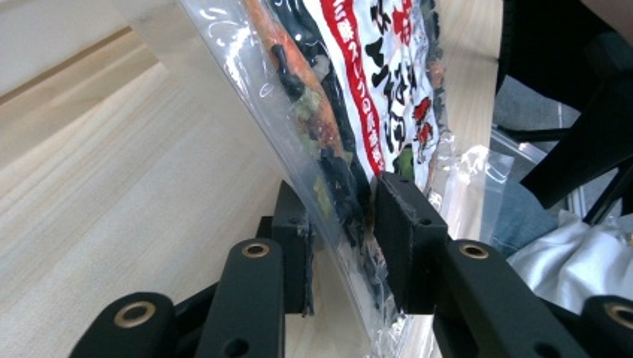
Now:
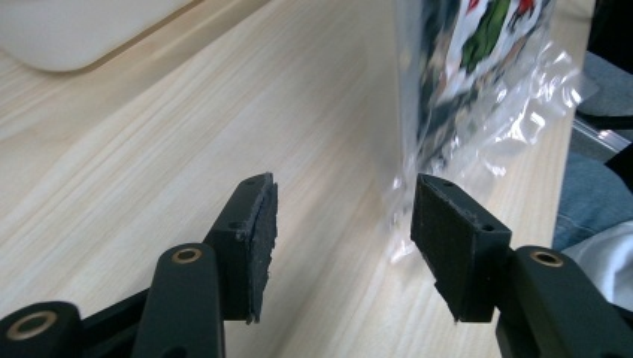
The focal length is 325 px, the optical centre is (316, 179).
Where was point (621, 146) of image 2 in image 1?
[538, 158]
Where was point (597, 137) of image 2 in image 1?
[518, 149]
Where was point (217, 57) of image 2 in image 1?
[129, 102]
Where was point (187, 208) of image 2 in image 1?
[90, 280]
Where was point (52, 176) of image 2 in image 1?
out of view
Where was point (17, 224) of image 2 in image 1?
out of view
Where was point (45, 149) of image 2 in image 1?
out of view
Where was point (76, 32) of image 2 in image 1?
out of view
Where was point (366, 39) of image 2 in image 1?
hidden
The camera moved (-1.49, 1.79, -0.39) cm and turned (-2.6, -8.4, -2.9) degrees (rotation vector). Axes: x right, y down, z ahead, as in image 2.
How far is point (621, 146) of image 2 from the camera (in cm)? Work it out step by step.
Match in image 1: (538, 158)
Lens distortion: small
Without the rotation = (538, 158) rotated by (2.6, 8.4, 2.9) degrees = (619, 154)
Disparity in y = 154 − 146 = 8 px, too small to triangulate
Estimated depth ≈ 102.4 cm
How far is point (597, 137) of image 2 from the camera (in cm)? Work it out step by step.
Match in image 1: (518, 149)
Lens distortion: small
Without the rotation = (518, 149) rotated by (2.6, 8.4, 2.9) degrees = (594, 143)
Disparity in y = 143 − 137 = 6 px, too small to triangulate
Estimated depth ≈ 102.7 cm
